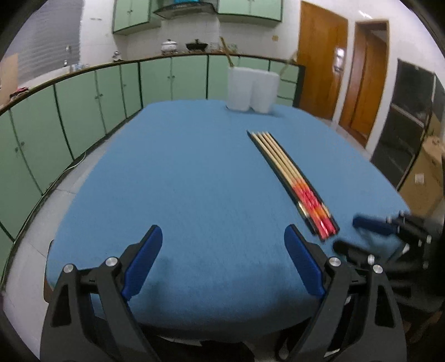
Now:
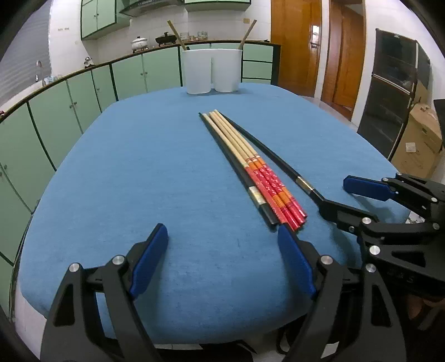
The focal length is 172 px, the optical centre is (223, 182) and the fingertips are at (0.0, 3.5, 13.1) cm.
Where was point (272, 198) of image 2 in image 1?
[312, 213]
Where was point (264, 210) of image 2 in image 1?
[310, 222]
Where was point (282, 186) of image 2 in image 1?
[319, 205]
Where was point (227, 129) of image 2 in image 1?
[276, 150]
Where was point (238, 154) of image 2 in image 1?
[286, 174]
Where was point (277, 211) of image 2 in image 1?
[316, 223]
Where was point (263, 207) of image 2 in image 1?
[309, 219]
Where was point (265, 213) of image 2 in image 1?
[311, 224]
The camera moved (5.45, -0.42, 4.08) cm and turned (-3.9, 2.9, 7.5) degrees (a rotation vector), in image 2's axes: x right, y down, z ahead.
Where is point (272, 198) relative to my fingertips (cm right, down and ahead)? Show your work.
Match in image 1: (312, 213)
Lens distortion: too large to triangulate
Depth by eye ≈ 13.9 cm
Right of the camera = (x − centre x) × depth / focal length = (272 − 223) × 13.9 / 172 = 4.0 cm
Down from the camera = (y − centre y) × depth / focal length = (198 − 182) × 13.9 / 172 = 1.3 cm
From the fingertips = (right, down, depth) − fingertips = (4.0, 1.3, 13.9) − (0.0, 3.5, 13.1) = (4.0, -2.2, 0.8) cm
Would the fingertips close on that exact spot? no
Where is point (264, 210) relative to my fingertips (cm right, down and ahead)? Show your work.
Match in image 1: (310, 222)
Lens distortion: too large to triangulate
Depth by eye ≈ 13.1 cm
Right of the camera = (x − centre x) × depth / focal length = (264 − 223) × 13.1 / 172 = 3.1 cm
Down from the camera = (y − centre y) × depth / focal length = (210 − 182) × 13.1 / 172 = 2.1 cm
From the fingertips = (right, down, depth) − fingertips = (3.1, 2.1, 13.1) − (0.0, 3.5, 13.1) = (3.1, -1.4, 0.0) cm
Would the fingertips close on that exact spot? maybe
